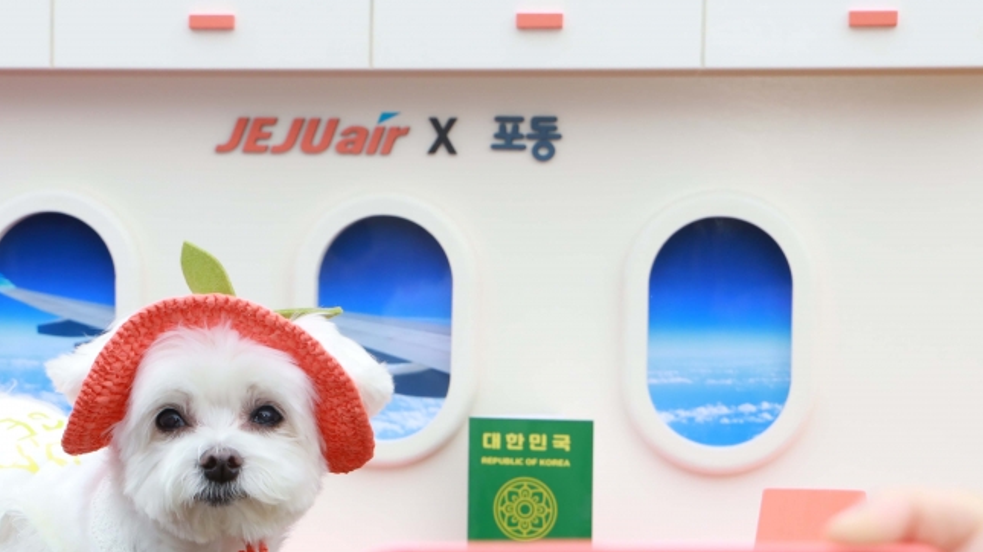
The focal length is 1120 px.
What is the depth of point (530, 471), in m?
2.746
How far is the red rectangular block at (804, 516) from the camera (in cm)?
192.5
